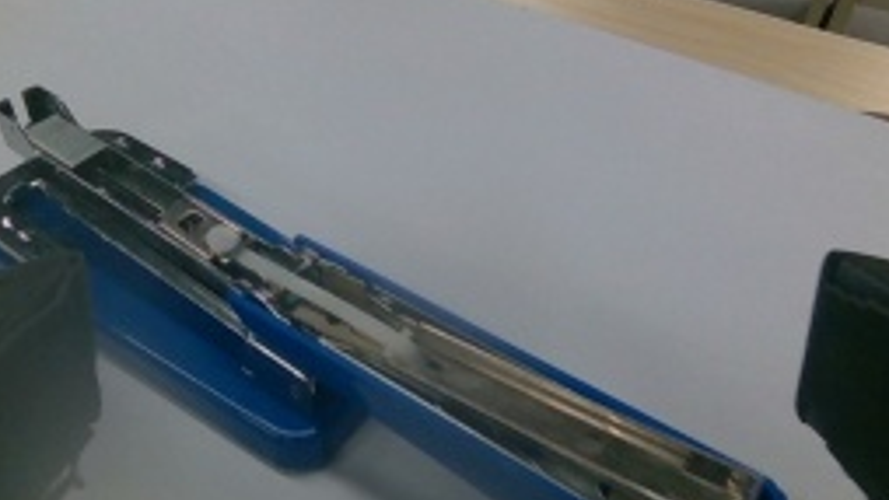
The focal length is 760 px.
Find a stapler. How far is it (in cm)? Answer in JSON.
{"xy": [337, 351], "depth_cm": 15.8}
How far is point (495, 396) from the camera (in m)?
0.15
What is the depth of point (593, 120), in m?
0.27
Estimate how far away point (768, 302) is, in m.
0.21
